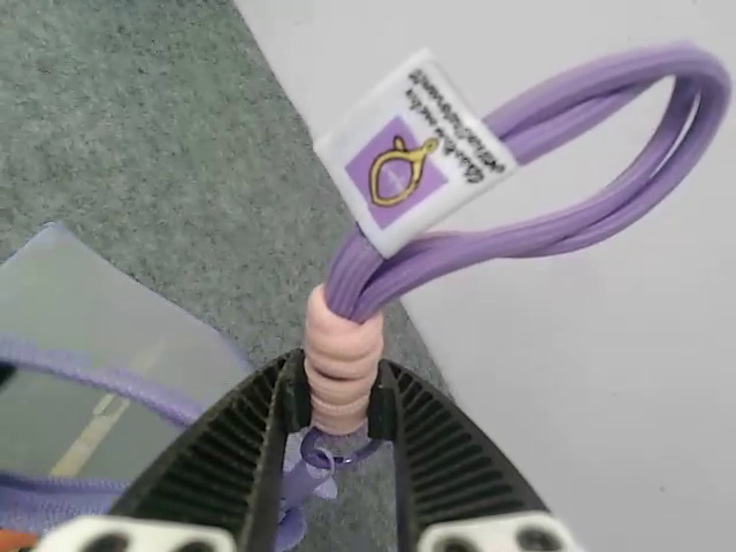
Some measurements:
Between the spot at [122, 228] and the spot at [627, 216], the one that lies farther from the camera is the spot at [122, 228].
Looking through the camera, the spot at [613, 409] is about thirty-eight centimetres away.
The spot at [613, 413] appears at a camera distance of thirty-eight centimetres.
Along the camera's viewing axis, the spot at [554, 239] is ten centimetres out.
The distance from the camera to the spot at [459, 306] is forty-four centimetres.
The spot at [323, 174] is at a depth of forty-seven centimetres.
